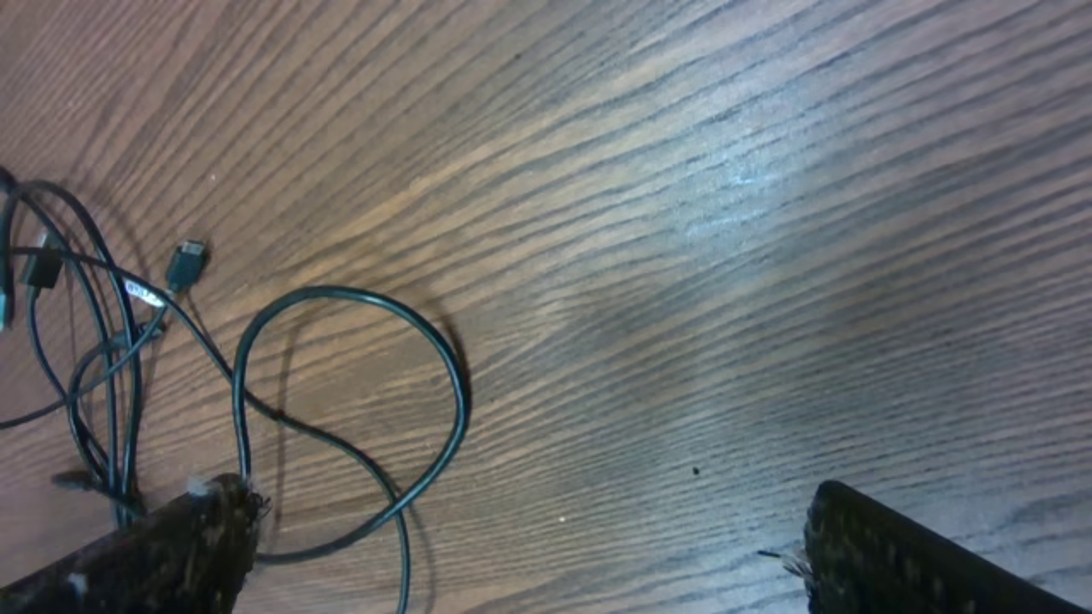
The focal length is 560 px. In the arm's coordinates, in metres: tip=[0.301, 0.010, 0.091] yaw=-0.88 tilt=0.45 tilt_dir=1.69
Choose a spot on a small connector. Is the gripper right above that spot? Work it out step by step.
Small connector: at (191, 256)
Where the gripper would land: (656, 354)
Gap right in the picture ≈ -0.225 m
Gap up in the picture ≈ 0.024 m
Picture right, in the arm's axes = (cos(yaw), sin(yaw)) = (cos(-0.88), sin(-0.88)) = (0.637, -0.771)
Picture up, in the arm's axes = (-sin(yaw), cos(yaw)) = (0.771, 0.637)
Move = gap right × picture right + gap up × picture up = -0.225 × (0.637, -0.771) + 0.024 × (0.771, 0.637) = (-0.125, 0.189) m
New position = tip + move = (0.301, 0.010) + (-0.125, 0.189) = (0.176, 0.199) m
Distance to move = √((-0.125)² + 0.189²) = 0.227 m
Lined up (within 0.02 m)? 0.227 ≥ 0.02, so no
